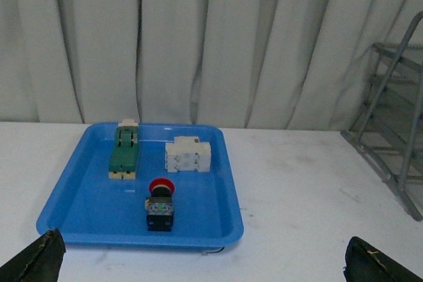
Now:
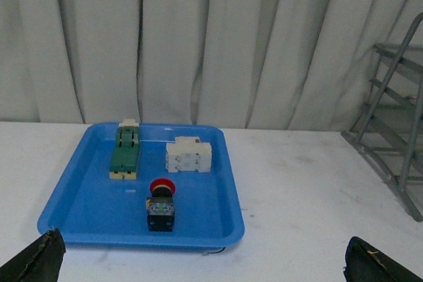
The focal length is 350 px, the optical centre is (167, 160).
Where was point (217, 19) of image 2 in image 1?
[216, 19]
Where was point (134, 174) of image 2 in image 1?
[133, 174]
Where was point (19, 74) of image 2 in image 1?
[18, 74]
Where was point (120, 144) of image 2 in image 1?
[119, 143]
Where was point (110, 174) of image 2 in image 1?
[109, 174]
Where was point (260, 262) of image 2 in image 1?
[259, 262]
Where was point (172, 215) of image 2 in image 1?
[171, 215]
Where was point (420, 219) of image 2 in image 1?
[420, 218]
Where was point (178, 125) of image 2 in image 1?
[178, 125]
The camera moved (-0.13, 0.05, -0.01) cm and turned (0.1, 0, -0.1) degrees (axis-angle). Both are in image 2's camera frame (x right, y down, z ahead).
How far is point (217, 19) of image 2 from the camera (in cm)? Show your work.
Match in image 1: (216, 19)
Lens distortion: small
Corrected for the turn = (216, 19) rotated by (-0.1, 0, 0.1) degrees = (216, 20)
Parallax in x = 216 − 217 = -1 px, too small to triangulate
Depth by eye ≈ 60.8 cm
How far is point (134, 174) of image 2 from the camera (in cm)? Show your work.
Match in image 1: (133, 174)
Lens distortion: small
Corrected for the turn = (133, 174) rotated by (-0.1, 0, 0.1) degrees = (133, 175)
Parallax in x = 133 − 134 = -1 px, too small to triangulate
Depth by eye ≈ 57.6 cm
